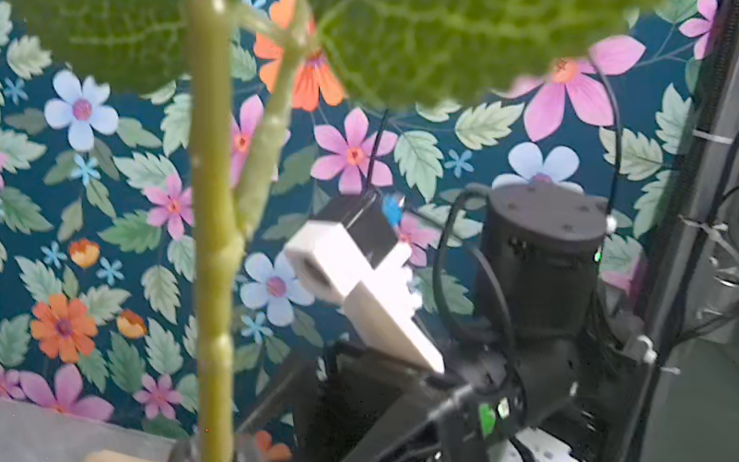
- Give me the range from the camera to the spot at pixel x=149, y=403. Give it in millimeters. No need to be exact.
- ~785 millimeters
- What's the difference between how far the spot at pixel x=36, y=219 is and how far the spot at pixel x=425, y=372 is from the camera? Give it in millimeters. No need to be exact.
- ~359 millimeters
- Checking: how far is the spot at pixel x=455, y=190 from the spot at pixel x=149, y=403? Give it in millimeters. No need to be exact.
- ~451 millimeters
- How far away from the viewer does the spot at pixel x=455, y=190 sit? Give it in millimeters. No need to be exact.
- ~706 millimeters
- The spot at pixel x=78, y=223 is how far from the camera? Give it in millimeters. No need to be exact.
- ~696 millimeters
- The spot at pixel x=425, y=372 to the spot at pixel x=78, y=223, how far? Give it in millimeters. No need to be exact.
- ~527 millimeters
